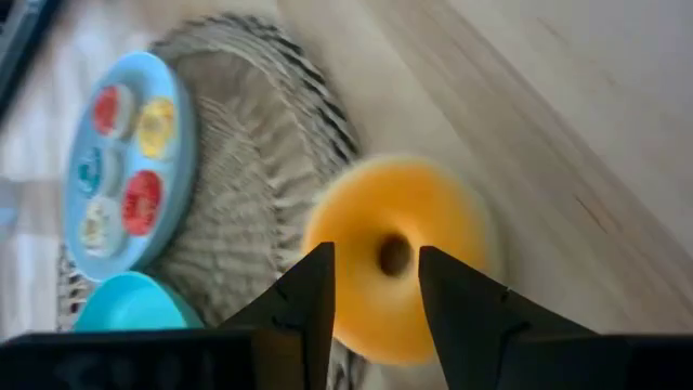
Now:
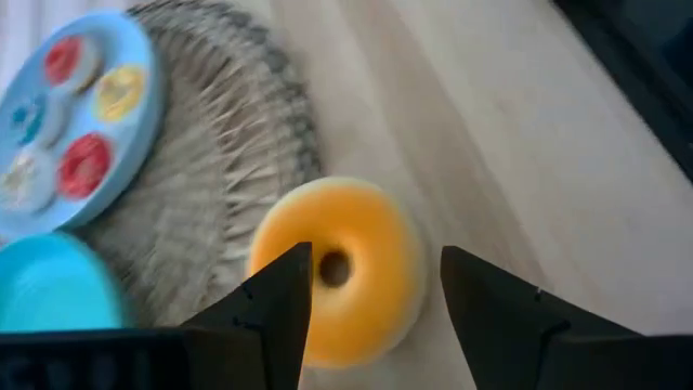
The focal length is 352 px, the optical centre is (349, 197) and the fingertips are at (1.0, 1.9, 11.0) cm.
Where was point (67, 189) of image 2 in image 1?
[134, 226]
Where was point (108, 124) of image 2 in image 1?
[153, 158]
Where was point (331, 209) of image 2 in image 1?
[376, 190]
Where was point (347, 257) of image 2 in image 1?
[403, 239]
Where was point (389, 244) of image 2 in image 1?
[447, 215]
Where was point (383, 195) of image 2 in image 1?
[431, 167]
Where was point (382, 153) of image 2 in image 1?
[421, 118]
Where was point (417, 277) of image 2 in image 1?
[488, 247]
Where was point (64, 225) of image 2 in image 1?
[139, 259]
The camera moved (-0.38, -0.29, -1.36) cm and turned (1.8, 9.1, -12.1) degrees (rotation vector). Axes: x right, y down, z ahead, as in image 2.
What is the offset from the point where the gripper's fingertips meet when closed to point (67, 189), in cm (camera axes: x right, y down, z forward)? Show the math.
Match in image 1: (134, 226)
Lens distortion: small
Without the rotation = (134, 226) rotated by (-1.8, -9.1, 12.1) degrees = (45, 184)
Parallax in x = 45 - 67 = -22 px
Pixels from centre = 45 - 349 = -304 px
Depth = (focal length · move right - pixels from centre · move ahead) / parallax = (352 · (-0.38) - (-304) · (-1.36)) / (-22) = (-133.76 - 413.44) / (-22) = -547.2 / (-22) = 24.9 cm
Right of the camera ≈ -20.2 cm
Down from the camera ≈ -0.6 cm
From the fingertips = (right, down, depth) - fingertips = (-20.2, -0.6, 24.9) - (1.0, 1.9, 11.0) = (-21.2, -2.5, 13.9) cm
Would the fingertips close on that exact spot? no
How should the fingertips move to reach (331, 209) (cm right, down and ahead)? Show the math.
Match in image 1: (376, 190)
Lens distortion: small
Without the rotation = (376, 190) rotated by (-1.8, -9.1, 12.1) degrees = (320, 201)
Parallax in x = 320 - 331 = -11 px
Pixels from centre = 320 - 349 = -29 px
Depth = (focal length · move right - pixels from centre · move ahead) / parallax = (352 · (-0.38) - (-29) · (-1.36)) / (-11) = (-133.76 - 39.44) / (-11) = -173.2 / (-11) = 15.7 cm
Right of the camera = (x - centre x) · depth / focal length = (331 - 349) · 15.7 / 352 = -0.8 cm
Down from the camera = (y - centre y) · depth / focal length = (209 - 197) · 15.7 / 352 = 0.5 cm
From the fingertips = (right, down, depth) - fingertips = (-0.8, 0.5, 15.7) - (1.0, 1.9, 11.0) = (-1.8, -1.4, 4.7) cm
Would the fingertips close on that exact spot? no
